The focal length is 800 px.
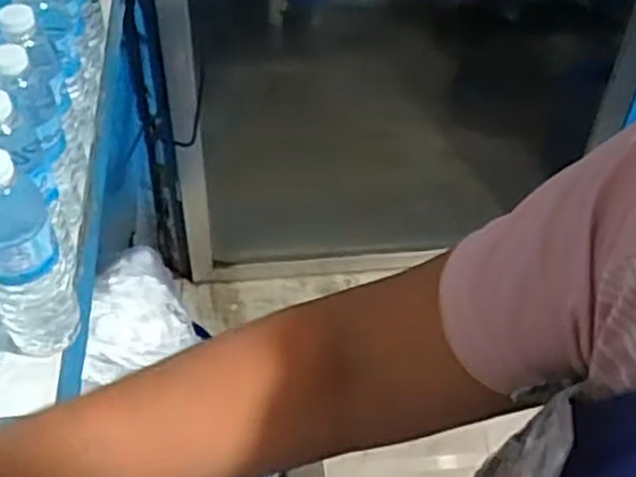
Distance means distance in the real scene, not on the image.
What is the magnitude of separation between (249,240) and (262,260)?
8.82 inches

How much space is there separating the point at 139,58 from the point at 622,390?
3.981ft

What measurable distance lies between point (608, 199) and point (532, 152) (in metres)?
1.970

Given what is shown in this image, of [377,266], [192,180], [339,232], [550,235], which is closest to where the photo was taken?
[550,235]

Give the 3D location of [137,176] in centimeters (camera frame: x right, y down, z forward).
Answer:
(-36.8, -12.6, 161.6)

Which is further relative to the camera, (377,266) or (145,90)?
(377,266)

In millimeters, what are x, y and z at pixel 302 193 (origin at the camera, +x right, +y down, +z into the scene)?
(-40, -115, 2032)

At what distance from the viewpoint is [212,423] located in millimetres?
412

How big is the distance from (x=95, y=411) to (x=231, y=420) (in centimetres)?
6.7

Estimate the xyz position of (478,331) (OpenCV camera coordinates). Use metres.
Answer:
(0.070, 0.040, 0.360)

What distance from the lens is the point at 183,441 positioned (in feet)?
1.350

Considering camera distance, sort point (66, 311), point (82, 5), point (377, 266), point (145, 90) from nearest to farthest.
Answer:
point (66, 311), point (82, 5), point (145, 90), point (377, 266)

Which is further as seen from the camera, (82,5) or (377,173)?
(377,173)

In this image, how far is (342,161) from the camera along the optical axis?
2111mm

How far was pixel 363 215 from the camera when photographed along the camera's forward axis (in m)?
2.096

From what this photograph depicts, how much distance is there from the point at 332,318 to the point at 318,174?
5.472 ft

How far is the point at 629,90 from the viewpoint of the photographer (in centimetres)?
155.1

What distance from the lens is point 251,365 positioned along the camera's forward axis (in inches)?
16.26

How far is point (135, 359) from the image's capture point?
1017mm

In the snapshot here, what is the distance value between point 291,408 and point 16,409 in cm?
35.3

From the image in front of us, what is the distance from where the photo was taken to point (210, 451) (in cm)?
41.6

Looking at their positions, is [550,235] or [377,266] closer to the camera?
[550,235]

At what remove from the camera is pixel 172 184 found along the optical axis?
1.608m
